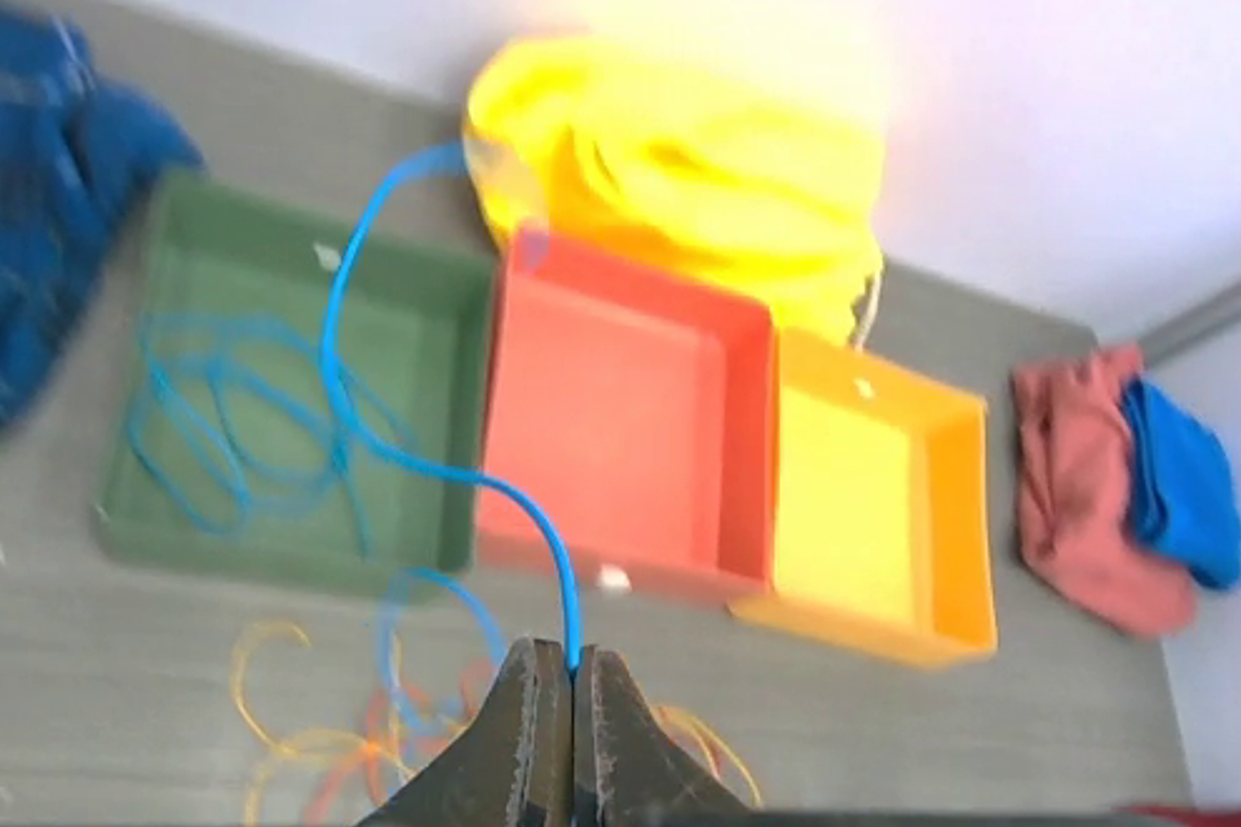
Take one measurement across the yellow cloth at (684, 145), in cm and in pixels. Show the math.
Physical span ≈ 13.0 cm
Edges: (651, 263), (706, 70)
Apparent span = sqrt((706 - 651)^2 + (263 - 70)^2) = 201 px
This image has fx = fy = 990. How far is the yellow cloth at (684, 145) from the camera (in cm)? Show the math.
Distance from the camera = focal length * physical span / apparent span = 990 * 13.0 / 201 = 64.0 cm
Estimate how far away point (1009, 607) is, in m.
0.763
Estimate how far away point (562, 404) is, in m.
0.630
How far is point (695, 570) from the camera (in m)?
0.564
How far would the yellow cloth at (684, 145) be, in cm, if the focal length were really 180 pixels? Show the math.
Distance from the camera = focal length * physical span / apparent span = 180 * 13.0 / 201 = 11.6 cm
